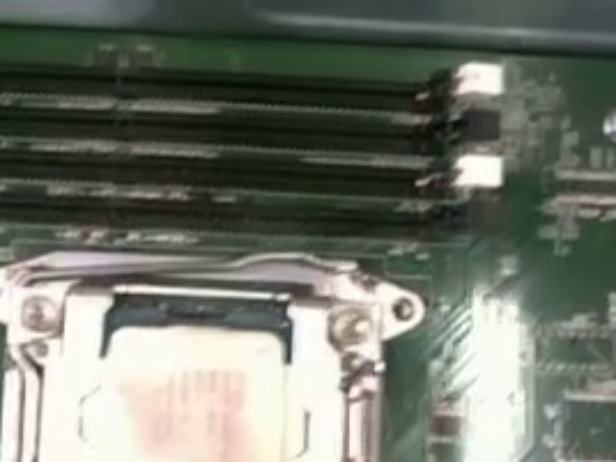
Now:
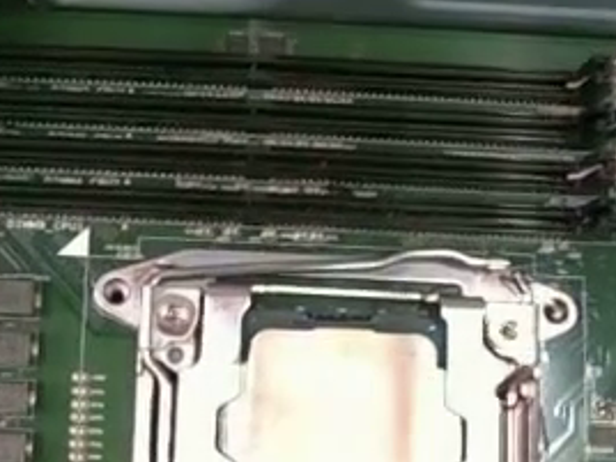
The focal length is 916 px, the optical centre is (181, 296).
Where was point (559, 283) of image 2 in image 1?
[408, 283]
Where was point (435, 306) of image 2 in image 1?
[285, 305]
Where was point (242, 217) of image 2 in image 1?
[109, 220]
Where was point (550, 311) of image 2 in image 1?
[398, 309]
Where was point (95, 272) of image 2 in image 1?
out of view
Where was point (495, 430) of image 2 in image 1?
[338, 421]
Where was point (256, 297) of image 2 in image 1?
[118, 297]
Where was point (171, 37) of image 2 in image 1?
[45, 51]
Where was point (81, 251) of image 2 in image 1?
out of view
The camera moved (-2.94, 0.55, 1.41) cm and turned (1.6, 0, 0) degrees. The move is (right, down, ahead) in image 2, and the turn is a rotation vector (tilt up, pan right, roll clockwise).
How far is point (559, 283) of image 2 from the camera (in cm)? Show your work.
In image 1: (408, 283)
Lens distortion: small
Without the rotation = (408, 283) rotated by (-1.6, 0, 0) degrees = (408, 309)
Shift in x = 408 - 559 = -151 px
Pixels from centre = 408 - 181 = 227 px
Depth = (focal length * move right - pixels from centre * move ahead) / shift = (916 * (-2.94) - 227 * 1.41) / (-151) = (-2693.04 - 320.07) / (-151) = -3013.11 / (-151) = 20.0 cm
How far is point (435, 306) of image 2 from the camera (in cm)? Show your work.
In image 1: (285, 305)
Lens distortion: small
Without the rotation = (285, 305) rotated by (-1.6, 0, 0) degrees = (285, 331)
Shift in x = 285 - 435 = -150 px
Pixels from centre = 285 - 181 = 104 px
Depth = (focal length * move right - pixels from centre * move ahead) / shift = (916 * (-2.94) - 104 * 1.41) / (-150) = (-2693.04 - 146.64) / (-150) = -2839.68 / (-150) = 18.9 cm
